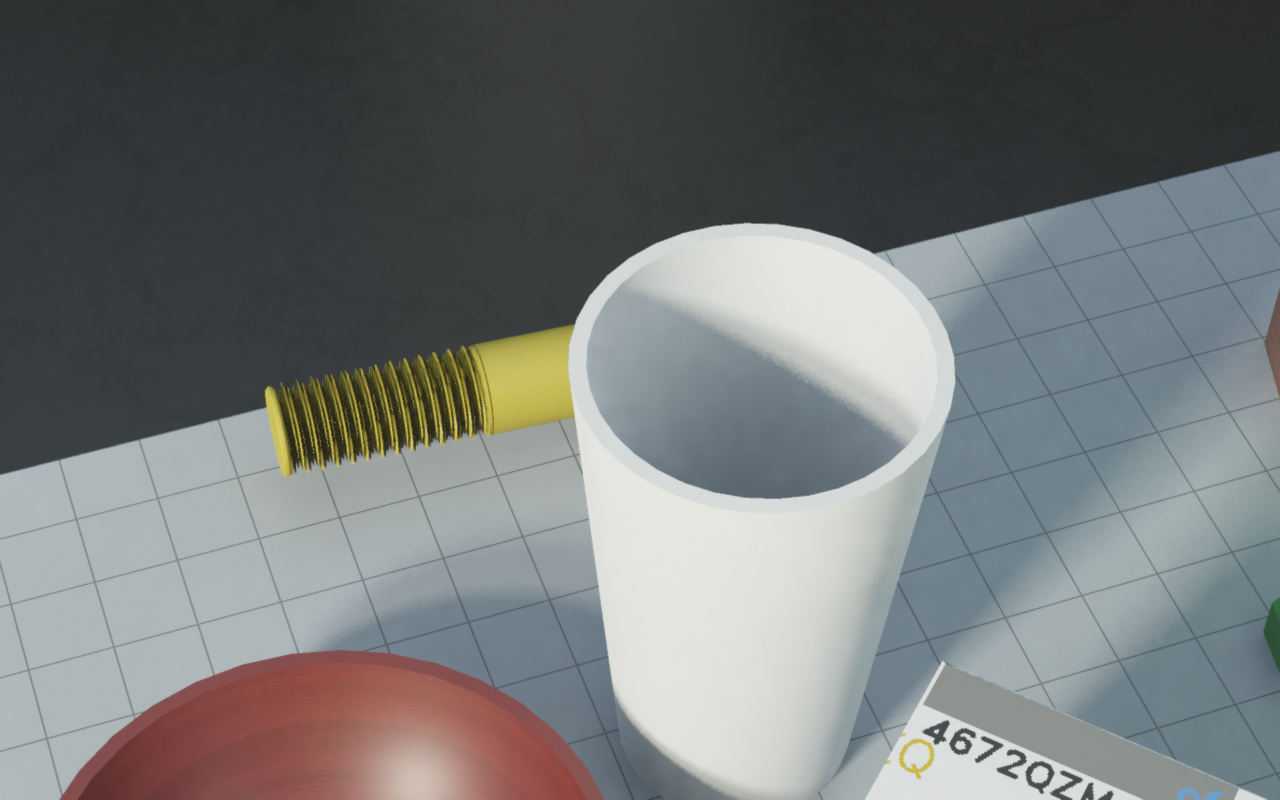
Seen from the camera, of pixel <1083, 161> and the cup located at <757, 415> the further one is pixel <1083, 161>.
Looking through the camera, pixel <492, 761> is about 0.53 m away.
With pixel <1039, 476> set to zero depth, pixel <1172, 125> sits at 1.25 m.
Going straight from pixel <1083, 161> to pixel <555, 751> covers 1.36 m.
Measured from the camera, the closer of pixel <555, 751> and pixel <107, 14> is pixel <555, 751>.
Taking depth into account, the cup located at <757, 415> and pixel <876, 241> are 1.26 m apart.
